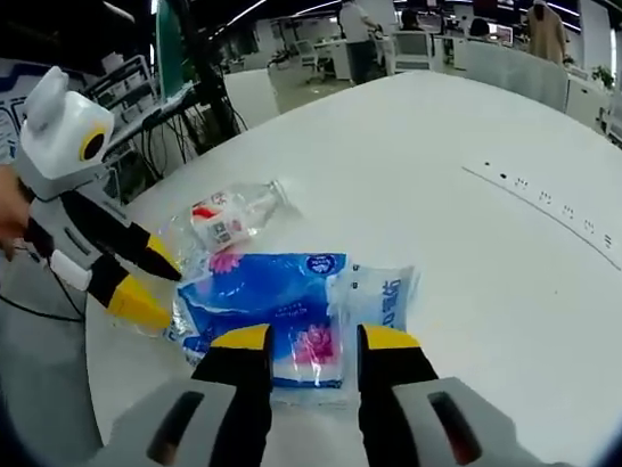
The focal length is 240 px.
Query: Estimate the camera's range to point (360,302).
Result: 0.18 m
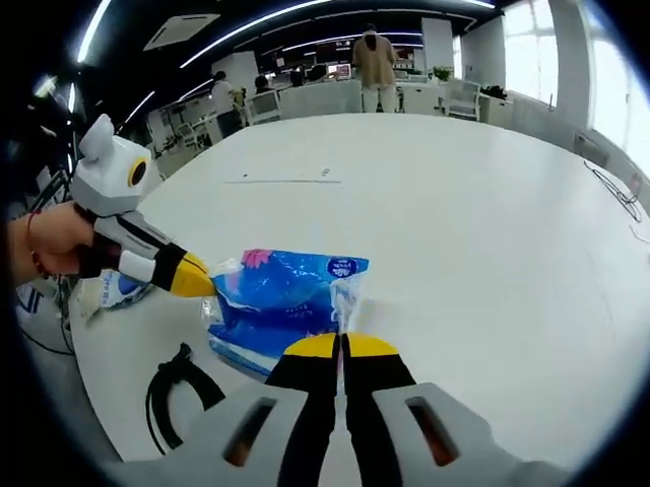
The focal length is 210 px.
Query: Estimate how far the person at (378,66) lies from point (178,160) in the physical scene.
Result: 4.34 m
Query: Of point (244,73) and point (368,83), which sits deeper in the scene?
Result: Point (244,73)
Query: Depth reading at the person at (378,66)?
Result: 1.82 m
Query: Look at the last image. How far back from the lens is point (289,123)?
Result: 0.82 m
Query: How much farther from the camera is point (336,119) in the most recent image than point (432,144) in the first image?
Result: 0.42 m
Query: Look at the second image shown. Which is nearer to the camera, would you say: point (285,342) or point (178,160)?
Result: Point (285,342)
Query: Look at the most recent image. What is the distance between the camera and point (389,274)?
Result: 0.21 m
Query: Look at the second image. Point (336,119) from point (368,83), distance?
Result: 1.86 m
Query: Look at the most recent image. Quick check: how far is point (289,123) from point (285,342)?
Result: 0.91 m
